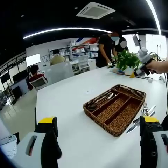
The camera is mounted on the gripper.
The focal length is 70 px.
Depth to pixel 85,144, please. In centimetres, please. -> 22.3
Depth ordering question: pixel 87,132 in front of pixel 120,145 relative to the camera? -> no
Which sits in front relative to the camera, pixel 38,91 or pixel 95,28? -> pixel 38,91
